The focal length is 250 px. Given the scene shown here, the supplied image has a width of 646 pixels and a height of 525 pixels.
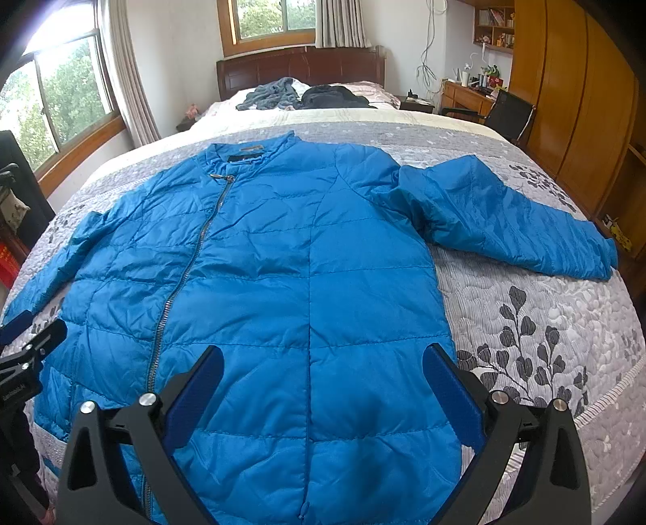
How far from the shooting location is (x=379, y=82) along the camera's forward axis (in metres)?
2.002

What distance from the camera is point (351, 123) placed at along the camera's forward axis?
1.597 feet

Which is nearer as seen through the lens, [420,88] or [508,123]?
[508,123]

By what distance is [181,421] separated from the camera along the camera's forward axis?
63 mm

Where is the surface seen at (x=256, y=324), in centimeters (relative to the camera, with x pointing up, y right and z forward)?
(-3.7, -4.8, 17.5)

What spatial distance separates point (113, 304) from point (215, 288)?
0.126 m

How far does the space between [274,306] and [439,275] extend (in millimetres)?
159

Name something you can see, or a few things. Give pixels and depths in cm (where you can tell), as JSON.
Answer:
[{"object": "wooden wardrobe", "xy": [565, 100]}, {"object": "large blue puffer jacket", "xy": [282, 262], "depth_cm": 21.5}, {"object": "black chair", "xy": [508, 114]}]

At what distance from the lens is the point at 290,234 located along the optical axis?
0.241 metres

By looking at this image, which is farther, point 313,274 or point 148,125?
point 148,125

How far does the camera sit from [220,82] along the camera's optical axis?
6.479 ft

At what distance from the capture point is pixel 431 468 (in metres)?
0.106

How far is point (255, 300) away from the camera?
190 millimetres

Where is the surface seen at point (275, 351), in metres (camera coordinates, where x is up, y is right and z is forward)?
(-0.052, -0.033, 0.162)

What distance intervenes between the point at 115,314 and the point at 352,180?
0.308 m

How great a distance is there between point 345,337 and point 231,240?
0.154 metres

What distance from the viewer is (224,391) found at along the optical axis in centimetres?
14.1

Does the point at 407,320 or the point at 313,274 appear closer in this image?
the point at 407,320
